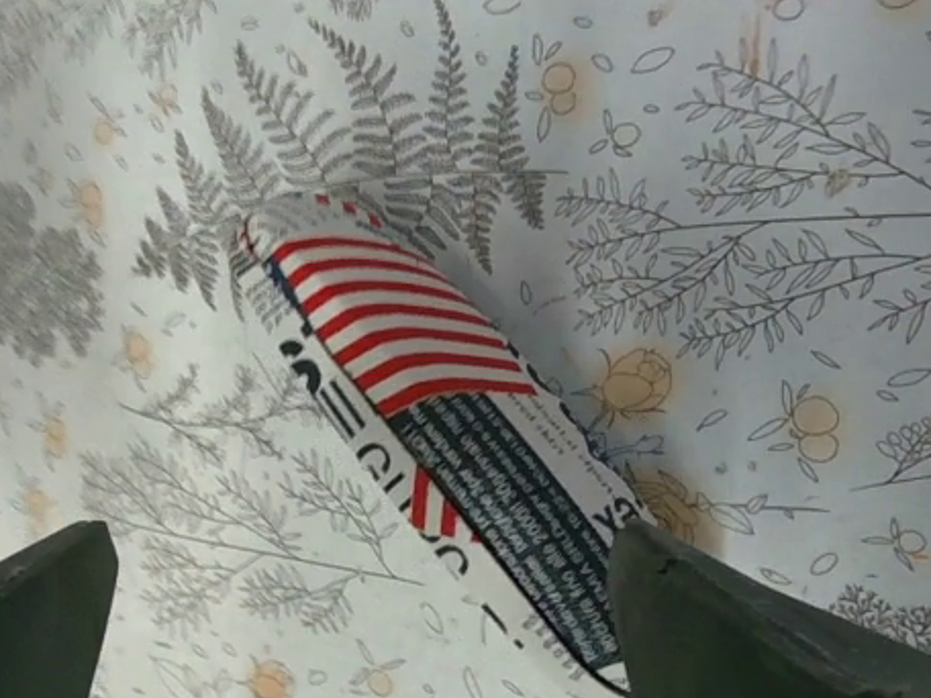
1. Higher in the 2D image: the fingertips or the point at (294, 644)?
the fingertips
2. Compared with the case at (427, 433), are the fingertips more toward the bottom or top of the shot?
bottom
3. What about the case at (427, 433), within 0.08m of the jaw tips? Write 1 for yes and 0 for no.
1
